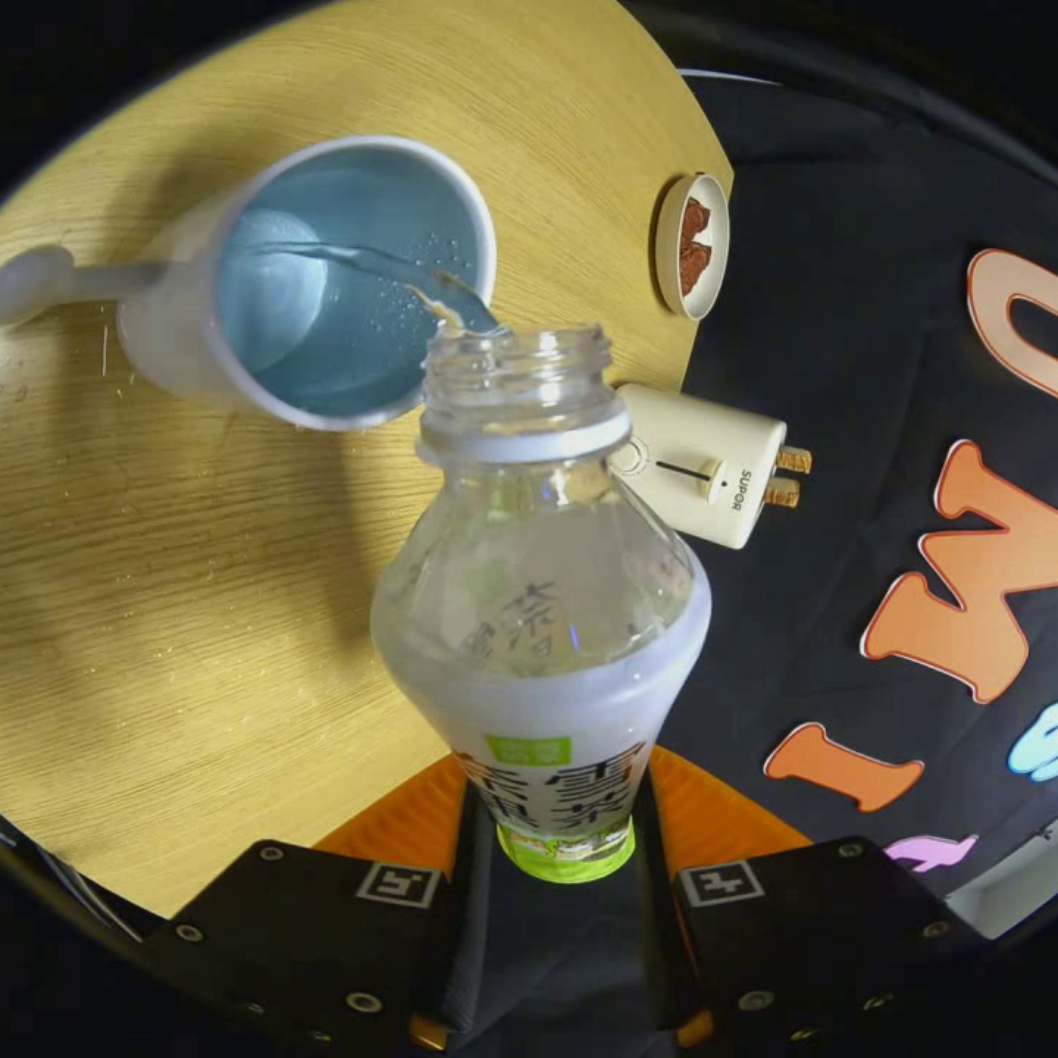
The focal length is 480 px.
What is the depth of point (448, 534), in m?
0.07
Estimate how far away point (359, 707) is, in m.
0.31
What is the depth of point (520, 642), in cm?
6.4
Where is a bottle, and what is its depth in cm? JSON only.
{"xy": [541, 592], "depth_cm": 6.6}
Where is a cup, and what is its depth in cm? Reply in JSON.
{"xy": [279, 335], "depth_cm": 14.7}
